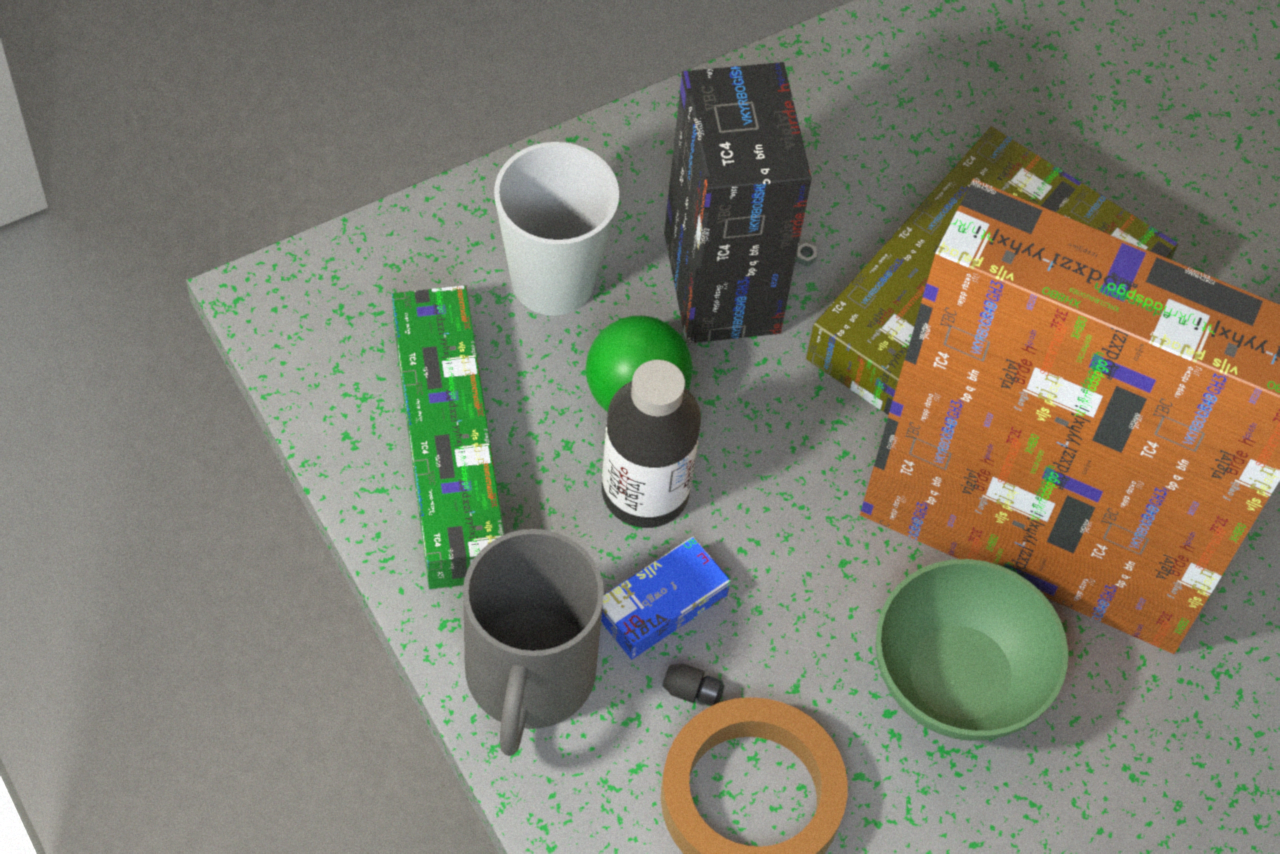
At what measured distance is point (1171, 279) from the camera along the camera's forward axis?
3.974ft

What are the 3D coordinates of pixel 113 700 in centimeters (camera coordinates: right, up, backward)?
(-52.4, -27.2, -234.8)

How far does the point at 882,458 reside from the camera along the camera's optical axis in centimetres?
139.7

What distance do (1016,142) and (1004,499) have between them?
0.980 feet

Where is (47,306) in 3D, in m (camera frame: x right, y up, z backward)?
(-0.646, 0.131, -2.572)

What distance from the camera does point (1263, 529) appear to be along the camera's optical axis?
1.474 meters

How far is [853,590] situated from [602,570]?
0.153 m

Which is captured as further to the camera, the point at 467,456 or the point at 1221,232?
the point at 1221,232

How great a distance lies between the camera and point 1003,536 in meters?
1.406

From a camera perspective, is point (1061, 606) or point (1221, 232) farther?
point (1221, 232)

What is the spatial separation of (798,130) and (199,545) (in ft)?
3.990

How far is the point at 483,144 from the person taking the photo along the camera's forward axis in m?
2.713

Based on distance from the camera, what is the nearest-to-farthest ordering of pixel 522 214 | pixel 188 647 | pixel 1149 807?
1. pixel 1149 807
2. pixel 522 214
3. pixel 188 647

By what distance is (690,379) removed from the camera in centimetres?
146.1

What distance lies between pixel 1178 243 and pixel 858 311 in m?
0.219

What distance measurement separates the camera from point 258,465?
8.166 ft

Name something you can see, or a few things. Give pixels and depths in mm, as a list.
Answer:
- mug [531, 613]: 1414 mm
- cup [555, 210]: 1518 mm

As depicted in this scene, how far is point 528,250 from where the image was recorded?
57.06 inches
